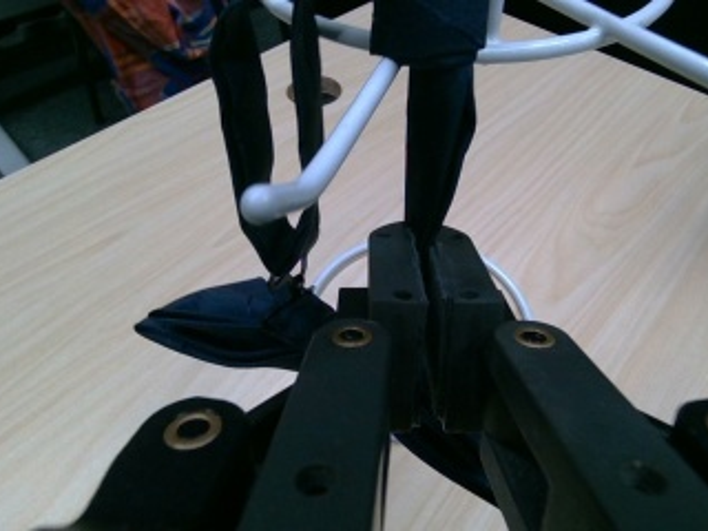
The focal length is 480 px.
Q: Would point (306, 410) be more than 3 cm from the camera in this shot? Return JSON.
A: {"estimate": true}
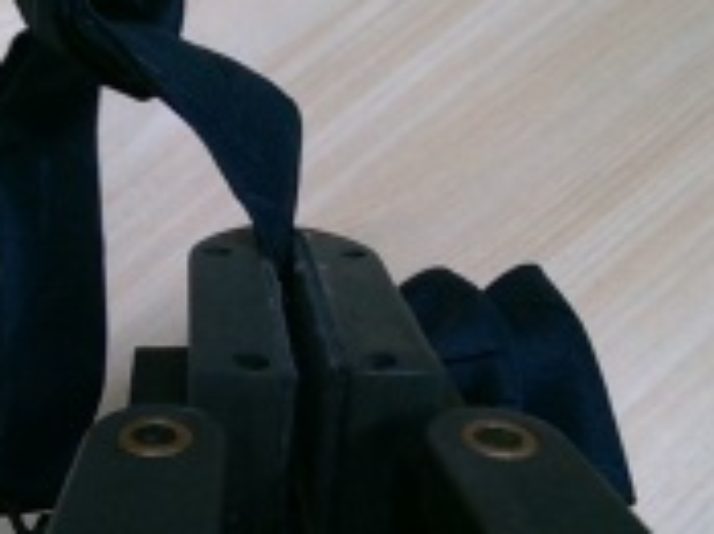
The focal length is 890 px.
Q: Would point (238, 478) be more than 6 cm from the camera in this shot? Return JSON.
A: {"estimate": true}
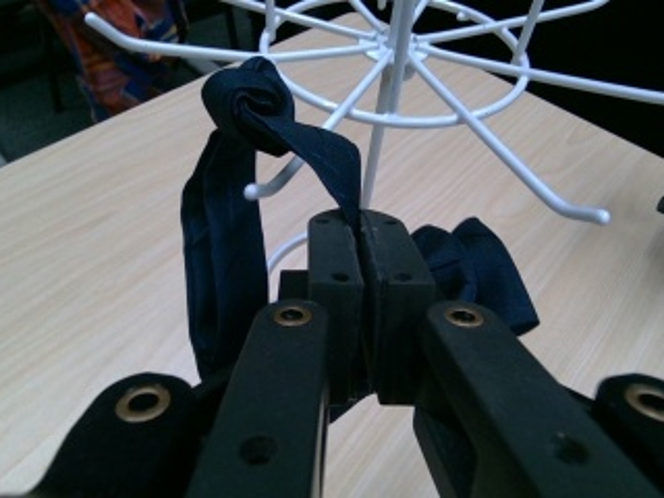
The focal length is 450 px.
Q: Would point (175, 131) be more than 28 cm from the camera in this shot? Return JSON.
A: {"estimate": true}
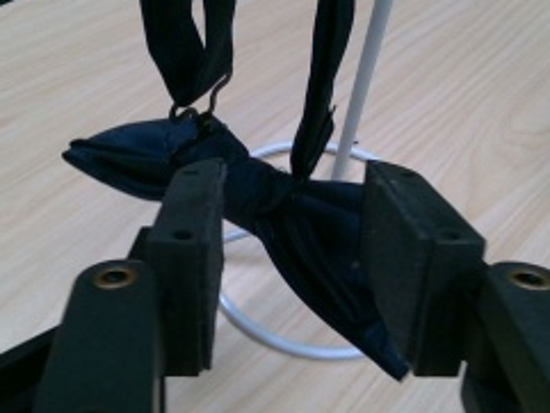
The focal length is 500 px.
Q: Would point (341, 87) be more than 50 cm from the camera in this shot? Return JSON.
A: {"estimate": false}
